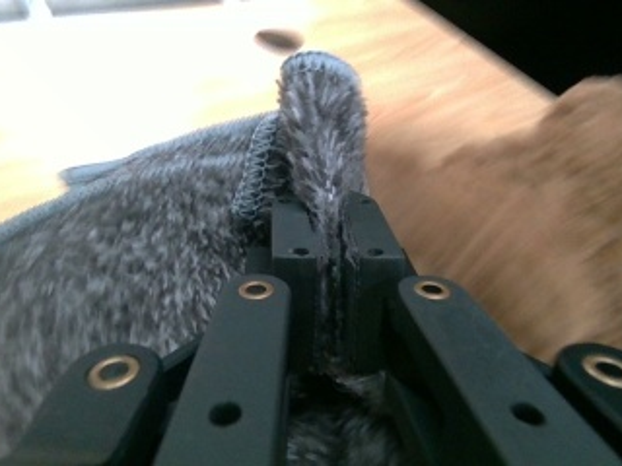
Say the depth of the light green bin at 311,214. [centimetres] not found
How far is the point at 140,307 from the point at 30,146? [centimetres] 22.1
Quick one: depth of the point at 70,138? [centimetres] 28.3
Give a pixel on the grey cloth, and its distance along the optical axis in centimetres. 125,263, 12.8 centimetres
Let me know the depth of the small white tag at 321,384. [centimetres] no small white tag in view
